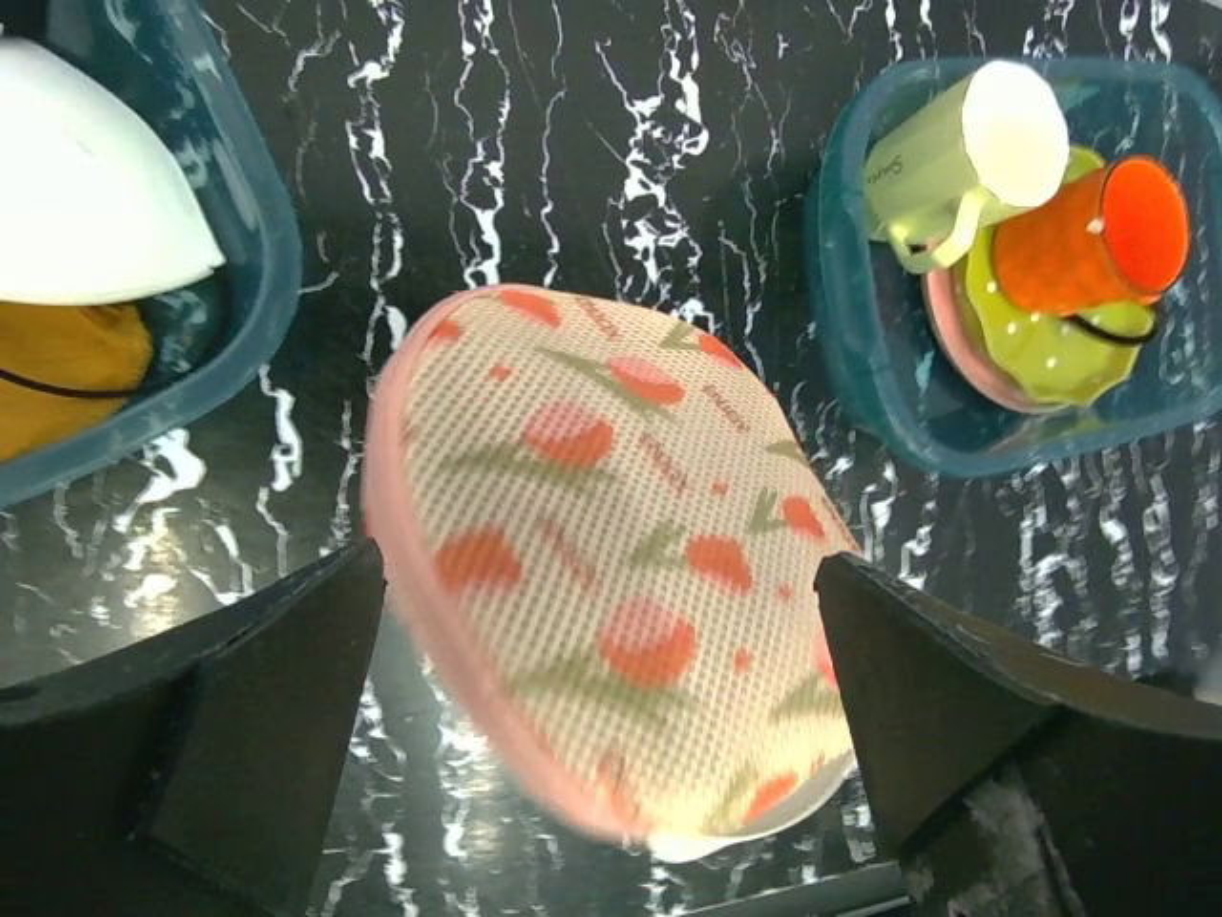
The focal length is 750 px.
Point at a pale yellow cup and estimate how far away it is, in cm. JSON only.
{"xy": [978, 157], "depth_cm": 40.8}
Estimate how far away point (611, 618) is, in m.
0.185
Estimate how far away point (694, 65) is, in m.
0.473
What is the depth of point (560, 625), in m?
0.177
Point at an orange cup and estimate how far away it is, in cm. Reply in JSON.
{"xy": [1110, 239], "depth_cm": 45.7}
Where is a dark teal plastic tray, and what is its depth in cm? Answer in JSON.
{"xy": [155, 56], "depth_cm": 36.3}
